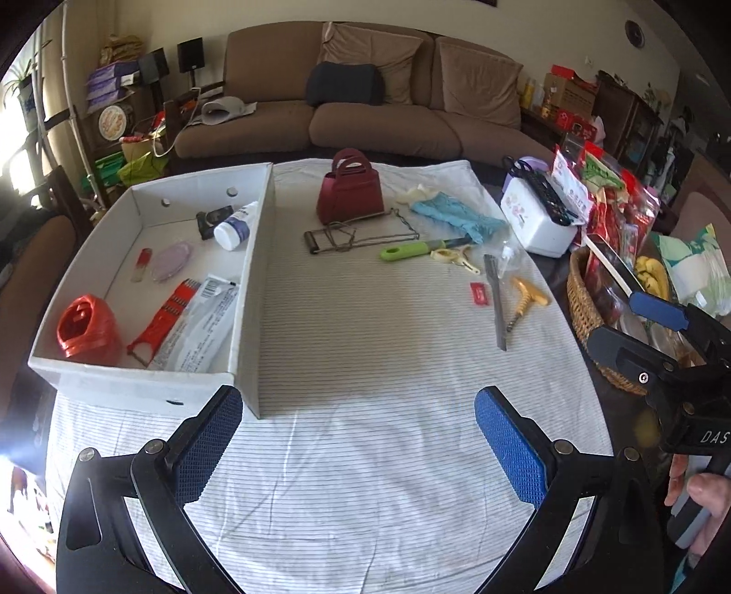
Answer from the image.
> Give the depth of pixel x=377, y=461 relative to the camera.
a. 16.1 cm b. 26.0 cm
b
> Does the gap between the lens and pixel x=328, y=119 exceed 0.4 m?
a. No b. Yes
b
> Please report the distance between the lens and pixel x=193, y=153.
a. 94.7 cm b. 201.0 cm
a
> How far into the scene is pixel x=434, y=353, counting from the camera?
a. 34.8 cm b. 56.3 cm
a
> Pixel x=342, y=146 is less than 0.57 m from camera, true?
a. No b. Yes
a
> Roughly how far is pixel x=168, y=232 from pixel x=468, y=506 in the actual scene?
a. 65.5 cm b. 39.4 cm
a
